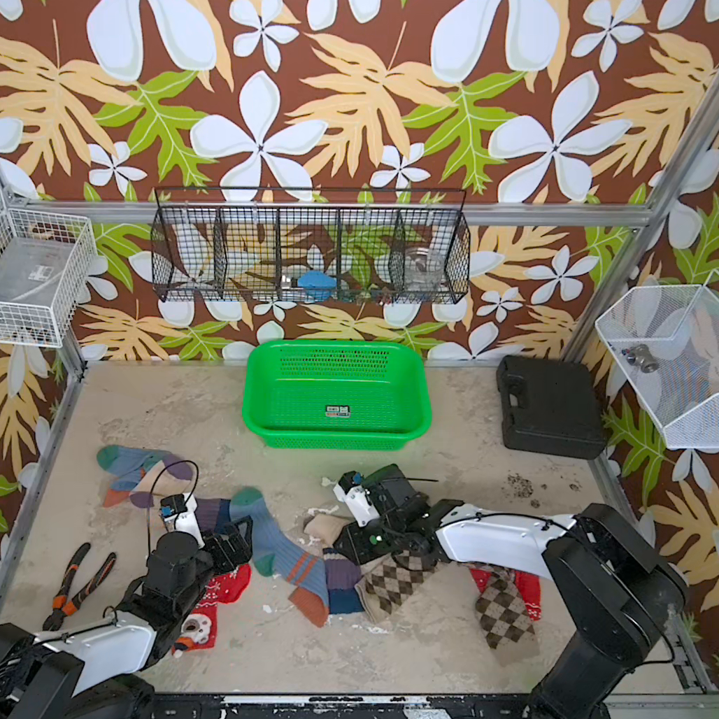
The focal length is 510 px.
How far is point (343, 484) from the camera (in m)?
0.872
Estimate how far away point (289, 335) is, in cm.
121.0
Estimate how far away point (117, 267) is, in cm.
106.5
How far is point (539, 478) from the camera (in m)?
1.033
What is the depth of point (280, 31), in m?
0.739
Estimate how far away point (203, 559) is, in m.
0.693
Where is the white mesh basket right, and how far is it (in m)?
(708, 368), 0.832 m
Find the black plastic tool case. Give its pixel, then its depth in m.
(550, 406), 1.096 m
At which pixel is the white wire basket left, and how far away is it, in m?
(15, 278), 0.862 m
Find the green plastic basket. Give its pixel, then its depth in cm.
(310, 394), 116.7 cm
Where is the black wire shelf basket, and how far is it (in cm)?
(285, 244), 99.0 cm
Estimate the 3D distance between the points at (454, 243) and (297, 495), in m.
0.570
